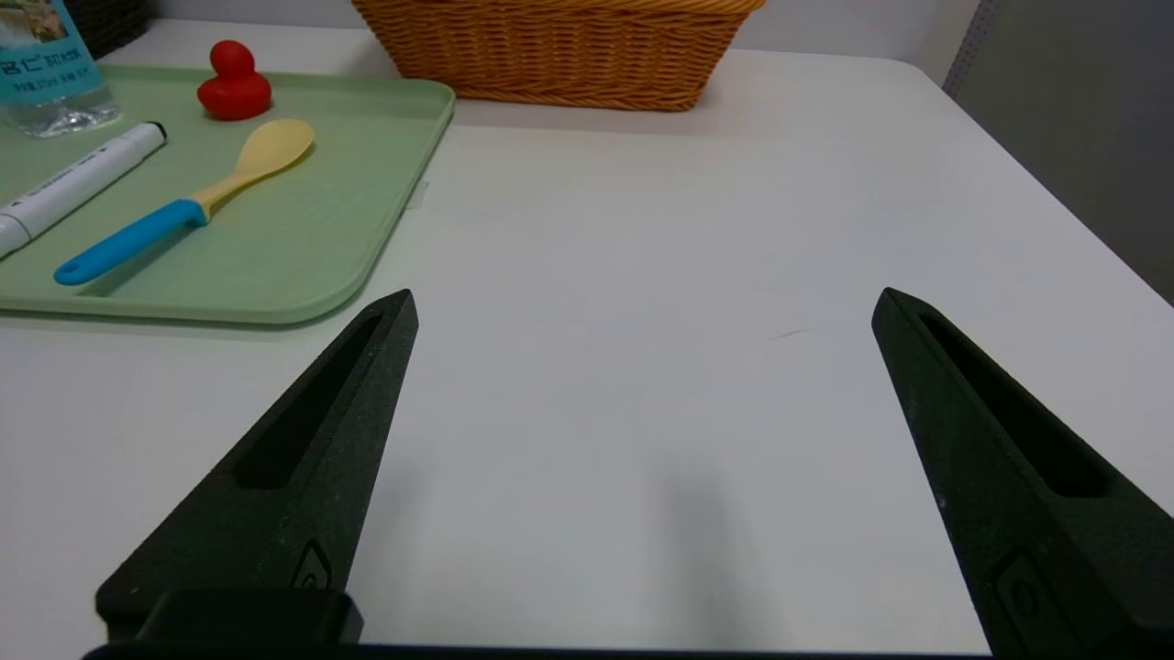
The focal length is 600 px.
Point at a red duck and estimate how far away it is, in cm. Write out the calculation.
Pixel: (234, 94)
Opposite edges: (201, 101), (254, 68)
Apparent size = sqrt((254 - 201)^2 + (101 - 68)^2) = 62 px
Real size ≈ 4.1 cm
Depth = focal length * real size / apparent size = 600 * 4.1 / 62 = 39.7 cm
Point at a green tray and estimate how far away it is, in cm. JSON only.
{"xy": [275, 264], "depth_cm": 28.5}
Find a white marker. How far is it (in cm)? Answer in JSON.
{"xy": [79, 181], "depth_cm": 31.4}
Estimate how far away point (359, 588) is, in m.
0.18
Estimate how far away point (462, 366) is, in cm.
24.4
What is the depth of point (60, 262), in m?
0.28
